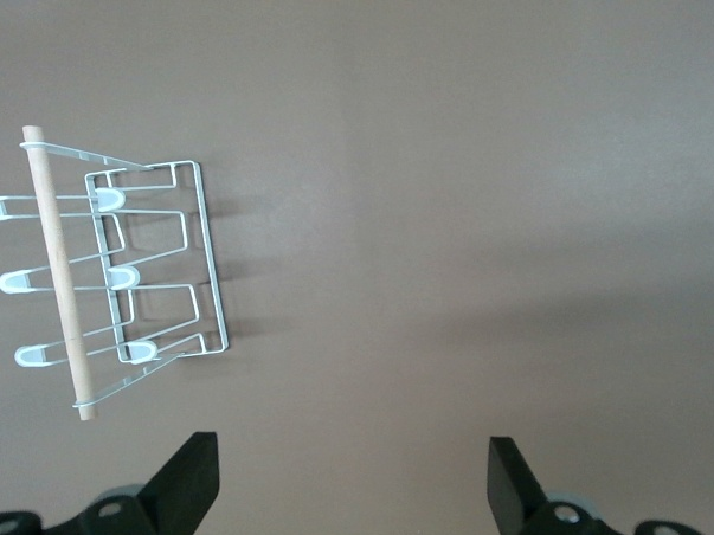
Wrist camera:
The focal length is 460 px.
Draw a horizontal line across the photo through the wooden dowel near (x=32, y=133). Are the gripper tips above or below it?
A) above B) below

B)

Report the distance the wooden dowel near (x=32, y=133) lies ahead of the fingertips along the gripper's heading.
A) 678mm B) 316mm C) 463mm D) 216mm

D)

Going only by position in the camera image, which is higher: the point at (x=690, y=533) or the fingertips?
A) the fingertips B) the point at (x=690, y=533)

A)

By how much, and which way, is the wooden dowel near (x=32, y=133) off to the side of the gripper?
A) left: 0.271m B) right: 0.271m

A)

